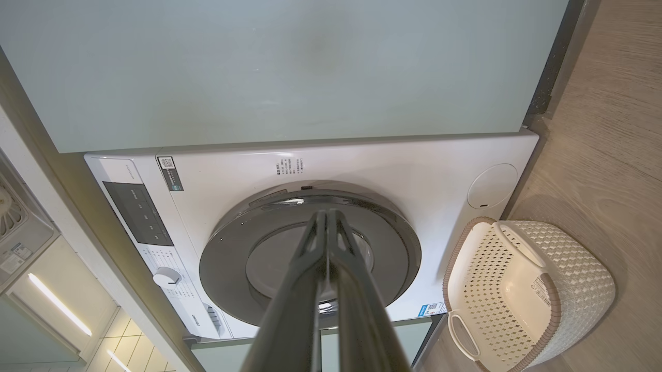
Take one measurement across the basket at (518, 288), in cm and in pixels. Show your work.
True size: about 30.6 cm
Opposite edges: (462, 352), (566, 234)
Apparent size = sqrt((566 - 462)^2 + (352 - 234)^2) = 157 px
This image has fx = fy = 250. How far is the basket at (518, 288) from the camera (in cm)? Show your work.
Distance = focal length * true size / apparent size = 250 * 30.6 / 157 = 48.7 cm
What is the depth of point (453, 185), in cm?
50.0
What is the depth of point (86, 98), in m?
0.34
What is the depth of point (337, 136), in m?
0.41
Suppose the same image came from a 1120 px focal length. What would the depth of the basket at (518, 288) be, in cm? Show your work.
Distance = focal length * true size / apparent size = 1120 * 30.6 / 157 = 218.3 cm
